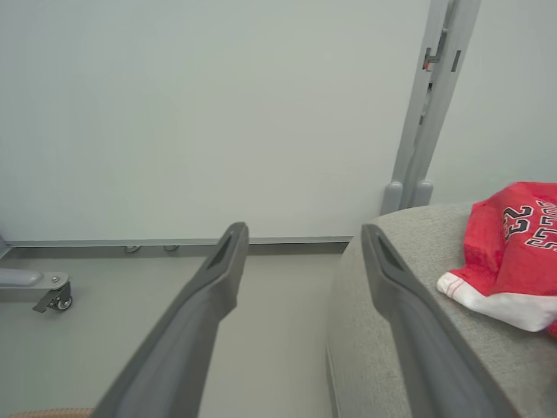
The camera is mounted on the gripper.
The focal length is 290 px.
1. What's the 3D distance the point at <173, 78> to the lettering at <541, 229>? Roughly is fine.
0.54 metres
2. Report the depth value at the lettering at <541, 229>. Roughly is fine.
0.20 metres
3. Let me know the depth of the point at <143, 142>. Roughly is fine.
0.57 metres
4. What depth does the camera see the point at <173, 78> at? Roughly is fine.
0.50 metres
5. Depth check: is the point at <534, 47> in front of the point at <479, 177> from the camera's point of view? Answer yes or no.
yes
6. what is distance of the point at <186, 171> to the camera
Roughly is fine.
0.60 metres
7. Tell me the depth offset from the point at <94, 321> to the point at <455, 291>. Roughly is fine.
-0.39 metres
